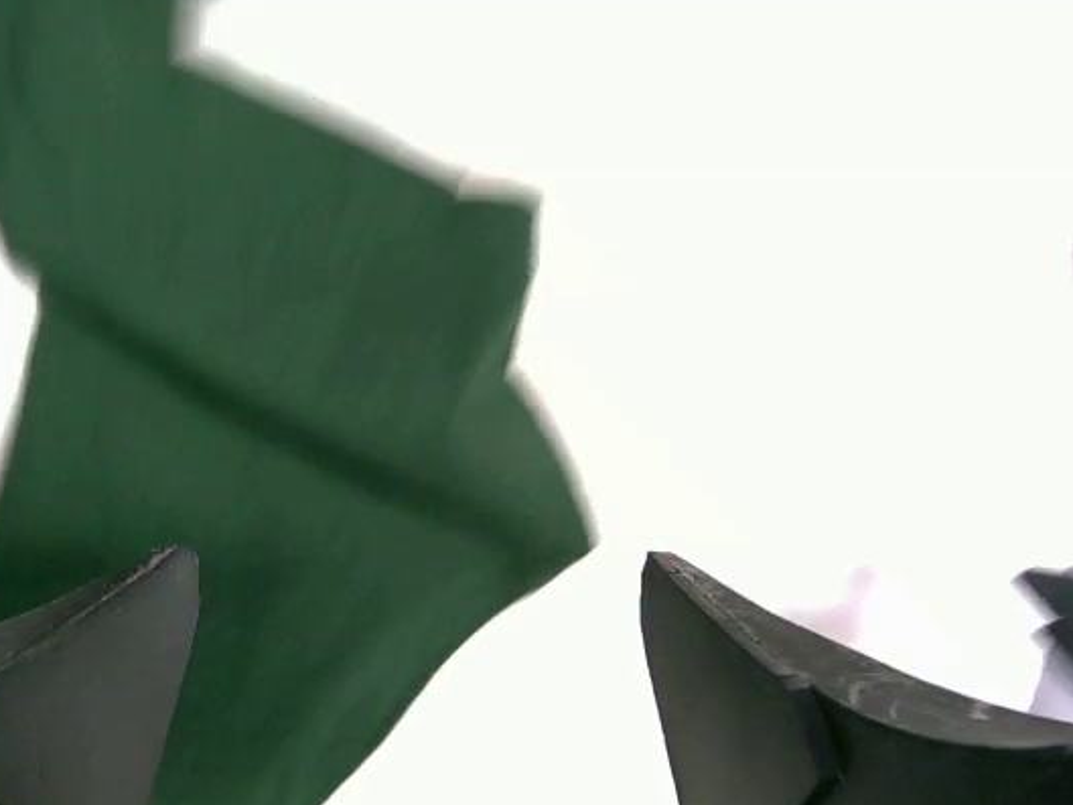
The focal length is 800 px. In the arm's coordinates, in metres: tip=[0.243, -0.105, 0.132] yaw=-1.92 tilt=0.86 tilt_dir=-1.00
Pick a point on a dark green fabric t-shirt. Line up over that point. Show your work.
Dark green fabric t-shirt: pixel (270, 388)
Spot straight below the gripper: (205, 457)
Gap right in the picture ≈ 0.023 m
Gap up in the picture ≈ 0.020 m
Picture right, in the arm's axes = (cos(yaw), sin(yaw)) = (cos(-1.92), sin(-1.92)) = (-0.342, -0.940)
Picture up, in the arm's axes = (-sin(yaw), cos(yaw)) = (0.940, -0.342)
Move = gap right × picture right + gap up × picture up = 0.023 × (-0.342, -0.940) + 0.020 × (0.940, -0.342) = (0.011, -0.028) m
New position = tip + move = (0.243, -0.105) + (0.011, -0.028) = (0.254, -0.133) m
Distance to move = √(0.011² + (-0.028)²) = 0.030 m
Lined up before moving (within 0.02 m)? 0.030 ≥ 0.02, so no
